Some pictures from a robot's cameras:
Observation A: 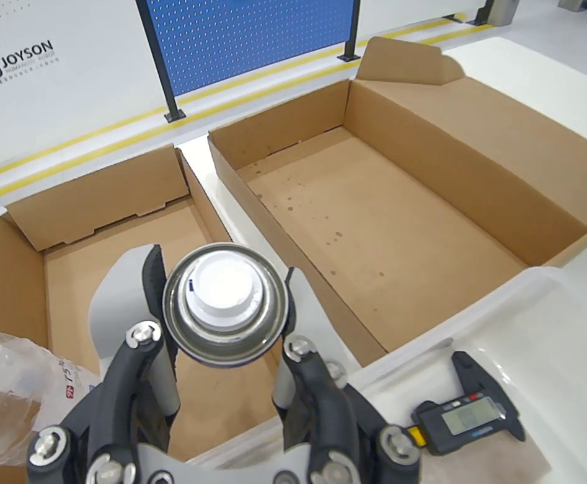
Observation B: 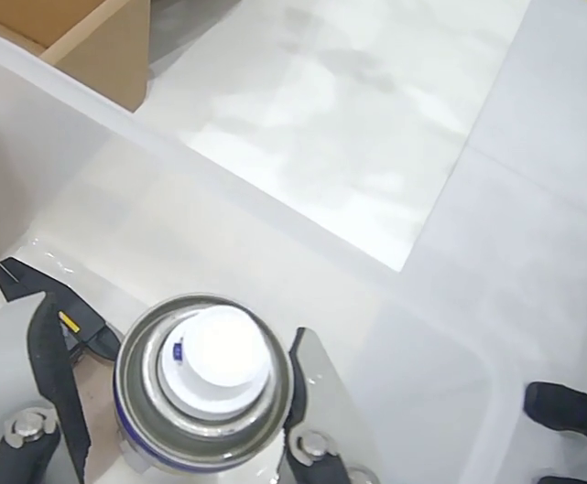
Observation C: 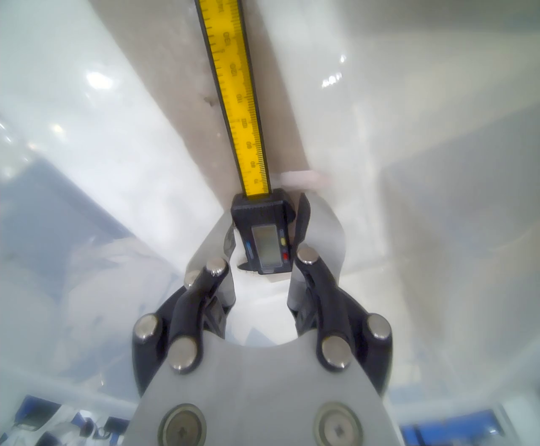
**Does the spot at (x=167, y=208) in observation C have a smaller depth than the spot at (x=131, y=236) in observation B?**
Yes

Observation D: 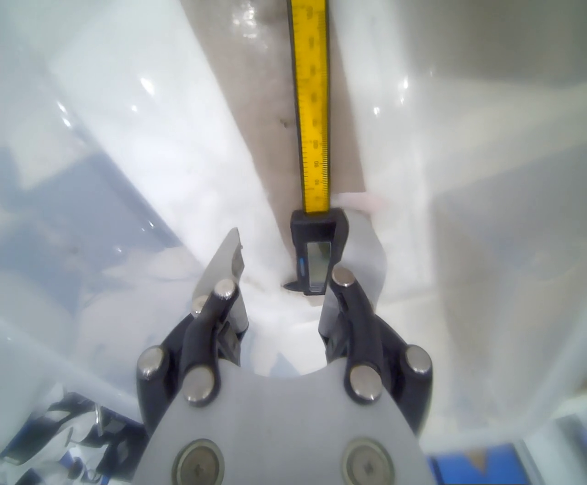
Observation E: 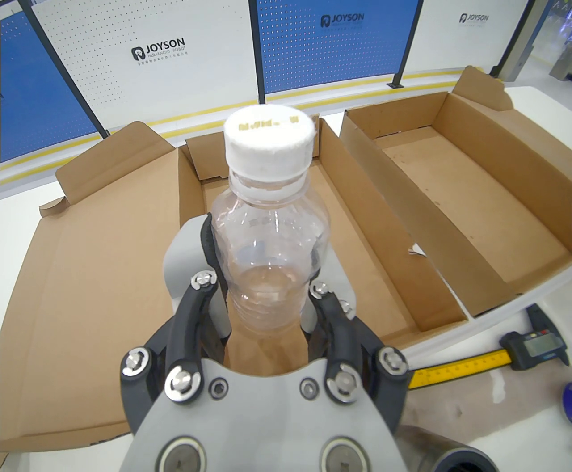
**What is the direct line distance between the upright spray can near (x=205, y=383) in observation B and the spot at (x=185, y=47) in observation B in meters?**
0.3 m

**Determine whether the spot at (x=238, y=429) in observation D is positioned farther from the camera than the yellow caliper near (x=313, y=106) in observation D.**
No

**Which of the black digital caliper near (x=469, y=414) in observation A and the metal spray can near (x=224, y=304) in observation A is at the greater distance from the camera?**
The black digital caliper

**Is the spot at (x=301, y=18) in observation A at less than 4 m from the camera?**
Yes

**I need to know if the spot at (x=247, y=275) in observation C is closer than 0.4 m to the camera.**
Yes

